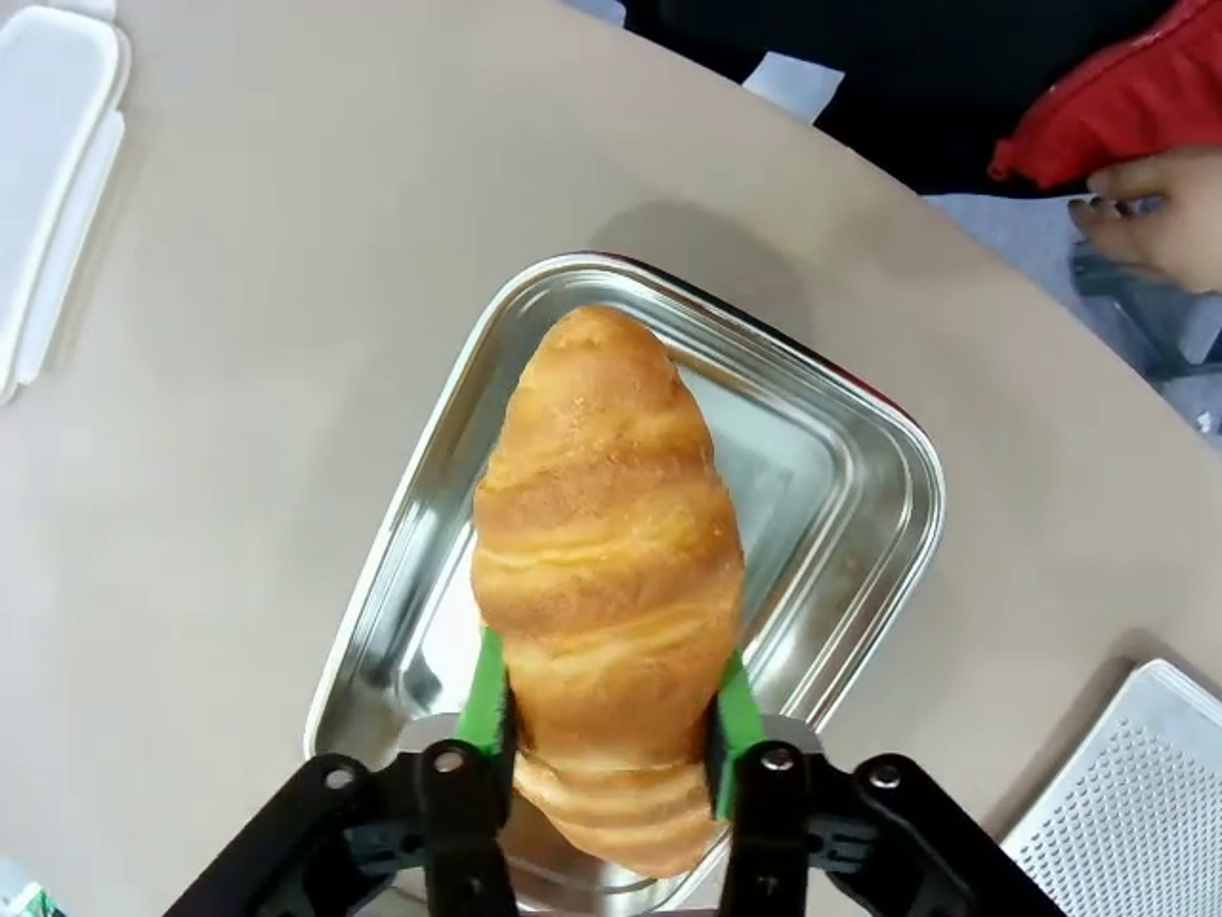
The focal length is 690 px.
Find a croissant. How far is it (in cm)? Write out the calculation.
Position in the image: (608, 572)
Edges: (472, 584), (740, 598)
Apparent span = √((740 - 472)² + (598 - 584)²) = 268 px
True span ≈ 5.0 cm
Depth = focal length × true span / apparent span = 690 × 5.0 / 268 = 12.9 cm
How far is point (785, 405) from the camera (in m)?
0.206
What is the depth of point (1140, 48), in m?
0.143
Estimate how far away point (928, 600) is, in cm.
22.1
